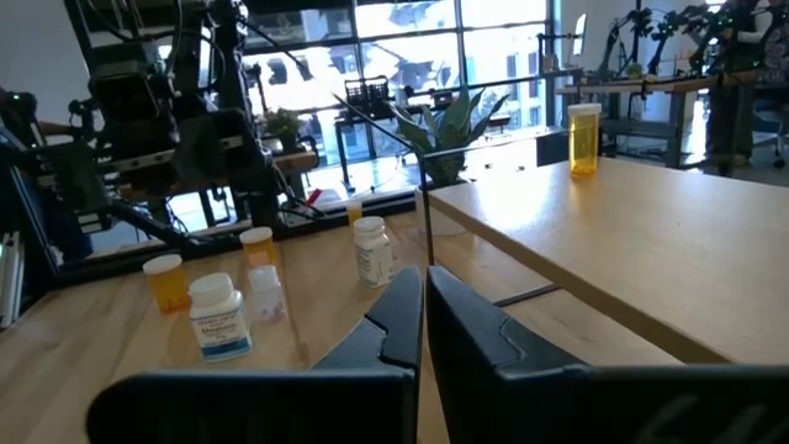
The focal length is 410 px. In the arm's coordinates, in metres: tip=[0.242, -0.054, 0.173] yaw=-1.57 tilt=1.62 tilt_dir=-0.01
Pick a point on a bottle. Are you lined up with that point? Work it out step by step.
Bottle: pixel (582, 112)
Going straight down, the gripper lands at: (447, 435)
Error right in the image ≈ 0.150 m
Error up in the image ≈ 0.255 m
Image right, in the arm's axes = (cos(yaw), sin(yaw)) = (cos(-1.57), sin(-1.57)) = (0.001, -1.000)
Image up, in the arm's axes = (-sin(yaw), cos(yaw)) = (1.000, 0.001)
Move = error right × image right + error up × image up = 0.150 × (0.001, -1.000) + 0.255 × (1.000, 0.001) = (0.255, -0.150) m
Target = tip + move = (0.242, -0.054) + (0.255, -0.150) = (0.497, -0.204) m
Length of the move = √(0.255² + (-0.150)²) = 0.296 m
Lined up (within 0.02 m)? 0.296 ≥ 0.02, so no
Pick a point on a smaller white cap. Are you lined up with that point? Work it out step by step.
Smaller white cap: pixel (212, 287)
Going straight down, the gripper lands at: (447, 435)
Error right in the image ≈ -0.205 m
Error up in the image ≈ 0.260 m
Image right, in the arm's axes = (cos(yaw), sin(yaw)) = (cos(-1.57), sin(-1.57)) = (0.001, -1.000)
Image up, in the arm's axes = (-sin(yaw), cos(yaw)) = (1.000, 0.001)
Move = error right × image right + error up × image up = -0.205 × (0.001, -1.000) + 0.260 × (1.000, 0.001) = (0.260, 0.205) m
Target = tip + move = (0.242, -0.054) + (0.260, 0.205) = (0.502, 0.151) m
Length of the move = √(0.260² + 0.205²) = 0.331 m
Lined up (within 0.02 m)? 0.331 ≥ 0.02, so no
